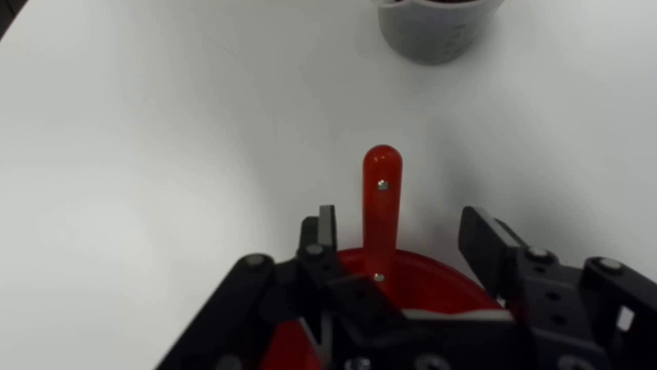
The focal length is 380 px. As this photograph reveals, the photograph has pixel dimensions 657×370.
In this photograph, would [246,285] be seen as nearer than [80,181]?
Yes

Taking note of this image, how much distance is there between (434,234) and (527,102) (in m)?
0.107

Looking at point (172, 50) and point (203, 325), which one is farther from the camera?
point (172, 50)

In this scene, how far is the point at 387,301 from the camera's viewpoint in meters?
0.094

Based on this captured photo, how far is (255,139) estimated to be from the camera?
27.2cm

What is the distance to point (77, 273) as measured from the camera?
27.9 centimetres

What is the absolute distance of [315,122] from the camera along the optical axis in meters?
0.267

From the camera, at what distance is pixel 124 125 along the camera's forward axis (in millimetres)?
286

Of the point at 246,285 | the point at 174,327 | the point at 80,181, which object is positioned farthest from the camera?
the point at 80,181

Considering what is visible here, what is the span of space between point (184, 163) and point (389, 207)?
0.172 metres

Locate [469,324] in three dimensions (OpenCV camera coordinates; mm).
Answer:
(36, 35, 96)

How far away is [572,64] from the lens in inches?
9.77

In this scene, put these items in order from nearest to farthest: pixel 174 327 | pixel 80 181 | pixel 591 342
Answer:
pixel 591 342 → pixel 174 327 → pixel 80 181

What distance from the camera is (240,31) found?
0.923 ft

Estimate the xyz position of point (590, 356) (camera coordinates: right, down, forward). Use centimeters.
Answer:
(5.2, 3.4, 7.5)

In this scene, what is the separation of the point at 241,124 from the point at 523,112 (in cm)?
19.4

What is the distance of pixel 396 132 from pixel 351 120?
1.28 inches

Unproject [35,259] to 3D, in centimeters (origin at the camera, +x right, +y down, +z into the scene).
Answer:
(-22.2, 5.6, 28.5)

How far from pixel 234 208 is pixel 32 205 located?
162mm

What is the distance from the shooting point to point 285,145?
268 mm

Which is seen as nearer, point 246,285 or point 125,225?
point 246,285

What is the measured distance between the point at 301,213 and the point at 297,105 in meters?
0.078

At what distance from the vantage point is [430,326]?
93 mm
